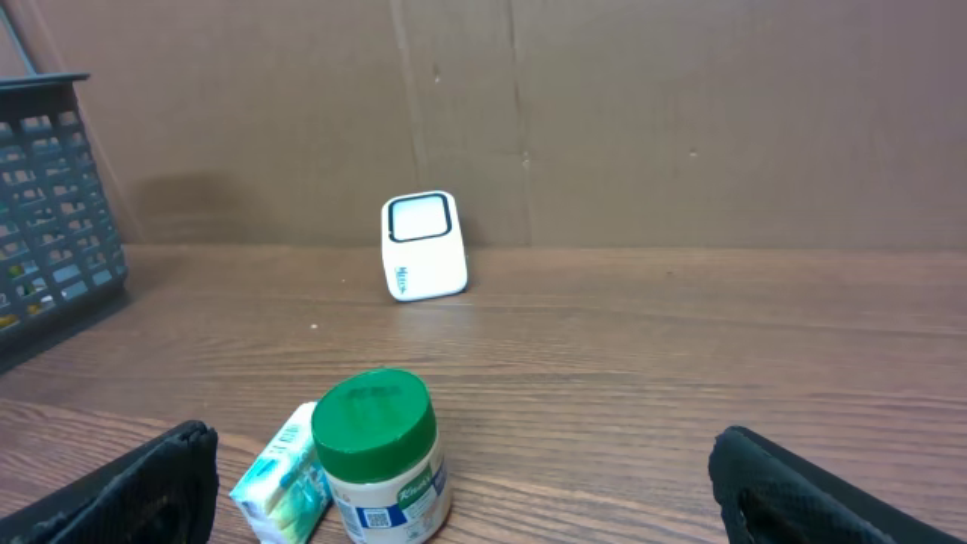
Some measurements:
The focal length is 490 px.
Compared with the small code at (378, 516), the jaws are further to the right in the image.
the on-screen vertical direction for getting the small code to the container at (373, 417) is up
To align with the gripper, the container at (373, 417) must be shifted in the image frame to the right.
